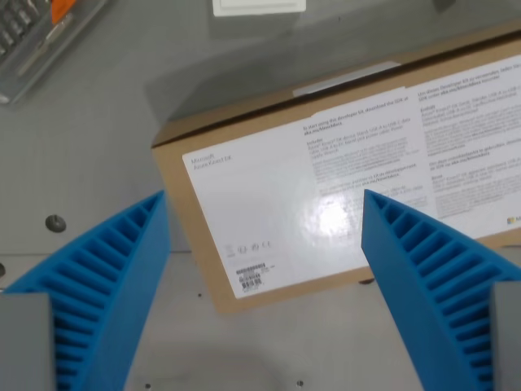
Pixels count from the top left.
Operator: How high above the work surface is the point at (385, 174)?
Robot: 6.2 cm
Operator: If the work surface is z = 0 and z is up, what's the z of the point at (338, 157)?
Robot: 6.2 cm
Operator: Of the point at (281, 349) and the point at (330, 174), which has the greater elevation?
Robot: the point at (330, 174)
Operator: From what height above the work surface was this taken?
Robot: 39.0 cm
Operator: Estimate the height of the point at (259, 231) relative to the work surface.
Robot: 6.3 cm
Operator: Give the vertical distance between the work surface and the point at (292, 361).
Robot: 0.0 cm
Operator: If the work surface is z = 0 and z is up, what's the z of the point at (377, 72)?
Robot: 5.8 cm
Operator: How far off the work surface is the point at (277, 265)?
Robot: 6.3 cm
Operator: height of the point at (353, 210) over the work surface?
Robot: 6.3 cm
